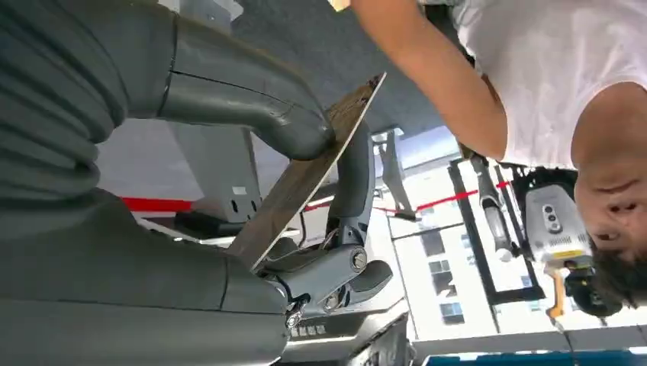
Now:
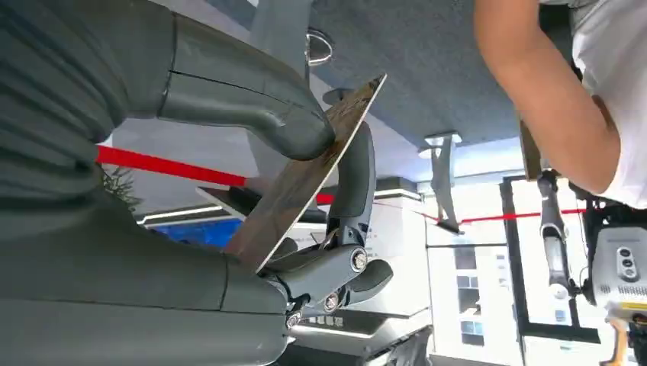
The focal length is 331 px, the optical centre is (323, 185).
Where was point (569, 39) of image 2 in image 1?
[455, 31]
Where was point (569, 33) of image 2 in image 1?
[453, 27]
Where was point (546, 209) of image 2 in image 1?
[482, 183]
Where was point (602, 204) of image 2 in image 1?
[526, 171]
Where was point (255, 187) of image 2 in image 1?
[205, 209]
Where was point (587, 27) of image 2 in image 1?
[466, 19]
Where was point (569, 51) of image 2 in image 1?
[458, 41]
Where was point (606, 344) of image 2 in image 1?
[550, 293]
